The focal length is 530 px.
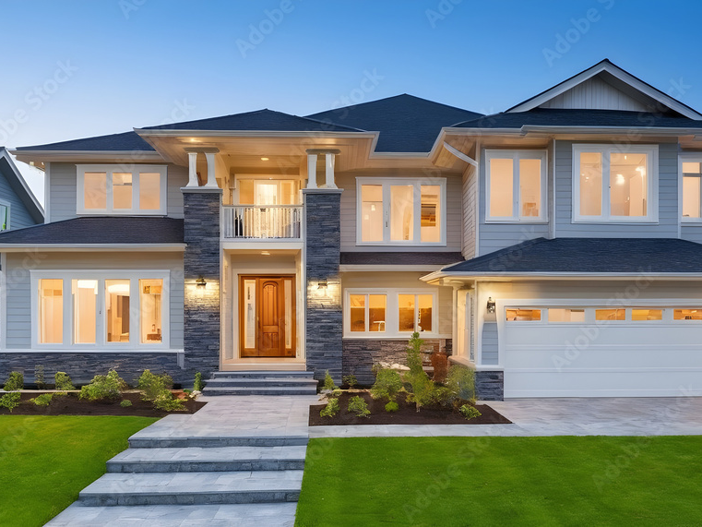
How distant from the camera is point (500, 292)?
33.5 ft

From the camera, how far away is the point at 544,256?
10207 mm

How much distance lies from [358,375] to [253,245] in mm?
4040

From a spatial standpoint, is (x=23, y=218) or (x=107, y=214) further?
(x=23, y=218)

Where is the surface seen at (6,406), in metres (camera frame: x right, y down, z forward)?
(-5.86, 2.45, 9.37)

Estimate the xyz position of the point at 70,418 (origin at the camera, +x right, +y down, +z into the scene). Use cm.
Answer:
(-432, 240, 842)

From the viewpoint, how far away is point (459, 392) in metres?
9.37

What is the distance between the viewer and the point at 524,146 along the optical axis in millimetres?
11129

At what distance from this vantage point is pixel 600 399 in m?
10.1

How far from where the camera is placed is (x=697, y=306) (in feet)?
33.7

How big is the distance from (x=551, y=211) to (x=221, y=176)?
7.52 meters

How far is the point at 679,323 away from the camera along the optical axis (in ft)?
33.8

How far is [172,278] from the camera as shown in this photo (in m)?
12.2

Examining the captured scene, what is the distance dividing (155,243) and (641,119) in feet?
36.3

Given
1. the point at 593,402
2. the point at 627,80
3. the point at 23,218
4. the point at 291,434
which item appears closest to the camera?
the point at 291,434

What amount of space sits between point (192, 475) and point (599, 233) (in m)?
9.21

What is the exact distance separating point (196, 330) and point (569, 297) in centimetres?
780

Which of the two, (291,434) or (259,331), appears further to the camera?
(259,331)

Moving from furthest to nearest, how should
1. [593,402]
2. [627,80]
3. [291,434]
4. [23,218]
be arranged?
[23,218], [627,80], [593,402], [291,434]

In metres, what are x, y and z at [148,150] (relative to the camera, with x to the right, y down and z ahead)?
(-4.78, -2.68, 12.82)

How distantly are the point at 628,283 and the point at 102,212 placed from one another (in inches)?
481

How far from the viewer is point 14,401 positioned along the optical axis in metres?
9.37

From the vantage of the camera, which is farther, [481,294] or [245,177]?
[245,177]
